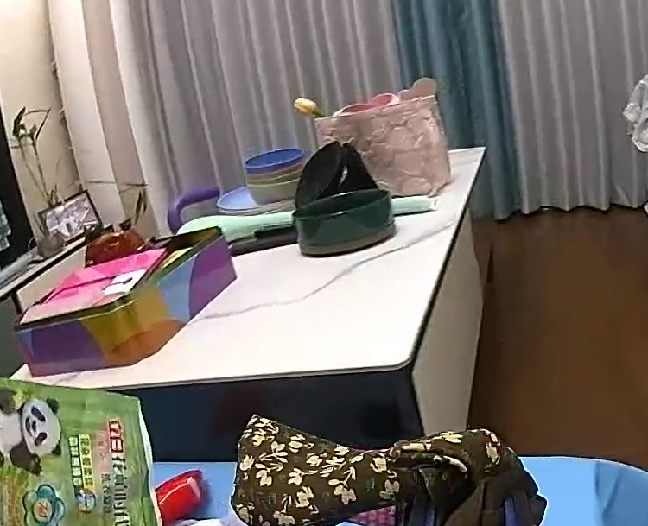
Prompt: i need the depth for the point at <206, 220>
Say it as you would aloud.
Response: Nine hundred seventy-three millimetres.

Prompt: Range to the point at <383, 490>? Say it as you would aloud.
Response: One hundred fourteen millimetres.

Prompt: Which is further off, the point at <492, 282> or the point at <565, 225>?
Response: The point at <565, 225>.

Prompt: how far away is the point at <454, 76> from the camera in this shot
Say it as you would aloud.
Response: Two thousand seven millimetres.

